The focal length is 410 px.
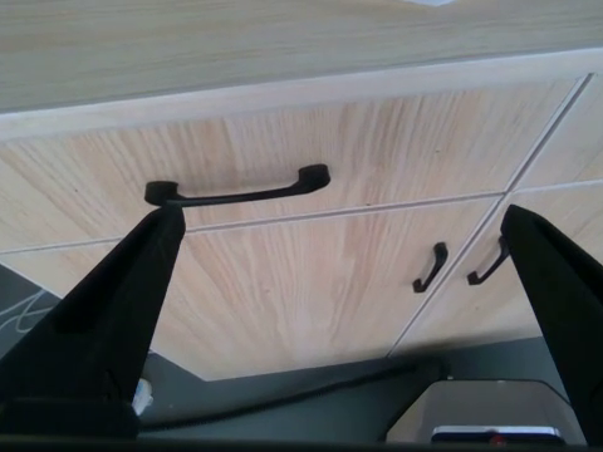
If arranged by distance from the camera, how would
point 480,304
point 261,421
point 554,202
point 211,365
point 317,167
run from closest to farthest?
point 317,167, point 554,202, point 480,304, point 211,365, point 261,421

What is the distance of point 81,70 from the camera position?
0.758 feet

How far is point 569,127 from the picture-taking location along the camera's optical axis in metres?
0.29

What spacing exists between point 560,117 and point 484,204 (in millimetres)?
111

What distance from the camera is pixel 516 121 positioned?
27.6 cm

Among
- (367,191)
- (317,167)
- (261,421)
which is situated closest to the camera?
(317,167)

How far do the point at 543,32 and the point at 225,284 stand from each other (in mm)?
369

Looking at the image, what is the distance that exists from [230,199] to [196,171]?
0.03m

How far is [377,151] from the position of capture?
11.40 inches

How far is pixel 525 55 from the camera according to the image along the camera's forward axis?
0.23 meters

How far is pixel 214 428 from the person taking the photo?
0.96m

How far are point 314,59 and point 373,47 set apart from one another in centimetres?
3.4

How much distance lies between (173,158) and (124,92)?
0.06 metres

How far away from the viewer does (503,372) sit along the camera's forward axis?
3.258ft

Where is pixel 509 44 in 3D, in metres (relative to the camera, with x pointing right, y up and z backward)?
(0.116, 0.101, -0.228)

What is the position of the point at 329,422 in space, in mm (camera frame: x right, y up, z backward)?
(66, -452, -954)

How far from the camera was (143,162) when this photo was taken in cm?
27.3

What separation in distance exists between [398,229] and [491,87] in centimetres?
17.5

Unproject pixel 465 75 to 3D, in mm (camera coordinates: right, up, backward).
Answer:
(94, 86, -236)

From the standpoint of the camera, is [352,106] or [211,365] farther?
[211,365]

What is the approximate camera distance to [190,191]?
306 millimetres

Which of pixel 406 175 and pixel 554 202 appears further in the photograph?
pixel 554 202
